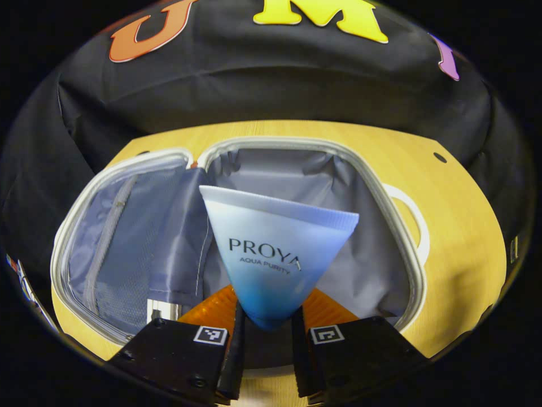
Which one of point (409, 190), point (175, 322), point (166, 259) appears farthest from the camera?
point (409, 190)

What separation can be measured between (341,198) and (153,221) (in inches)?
9.12

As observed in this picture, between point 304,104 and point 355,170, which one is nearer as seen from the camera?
point 355,170

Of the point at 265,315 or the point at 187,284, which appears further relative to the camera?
the point at 187,284

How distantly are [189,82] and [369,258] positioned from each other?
1.758 feet

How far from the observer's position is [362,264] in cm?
16.2

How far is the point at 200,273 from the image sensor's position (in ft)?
0.432

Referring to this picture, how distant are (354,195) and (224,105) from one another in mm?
397

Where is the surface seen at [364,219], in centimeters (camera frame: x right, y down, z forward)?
(10.4, 1.9, 17.9)

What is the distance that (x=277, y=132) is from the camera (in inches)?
15.46

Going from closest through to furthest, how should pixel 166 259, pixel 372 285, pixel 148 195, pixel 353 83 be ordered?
1. pixel 166 259
2. pixel 372 285
3. pixel 148 195
4. pixel 353 83

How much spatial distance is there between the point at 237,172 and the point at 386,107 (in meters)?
0.480

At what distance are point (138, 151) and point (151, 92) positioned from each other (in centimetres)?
19.5

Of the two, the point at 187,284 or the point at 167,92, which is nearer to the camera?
the point at 187,284

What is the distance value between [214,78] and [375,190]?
0.439 m

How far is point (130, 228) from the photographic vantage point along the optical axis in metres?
0.161

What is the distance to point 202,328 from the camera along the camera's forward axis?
6.3cm

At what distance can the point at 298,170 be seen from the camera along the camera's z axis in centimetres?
25.9

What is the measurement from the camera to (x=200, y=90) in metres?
0.341

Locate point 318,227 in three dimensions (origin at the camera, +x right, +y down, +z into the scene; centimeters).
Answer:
(1.7, 1.0, 6.3)

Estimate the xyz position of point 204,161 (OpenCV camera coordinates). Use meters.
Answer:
(-0.080, -0.057, 0.199)

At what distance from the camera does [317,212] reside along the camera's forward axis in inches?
2.41

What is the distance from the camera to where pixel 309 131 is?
397 millimetres
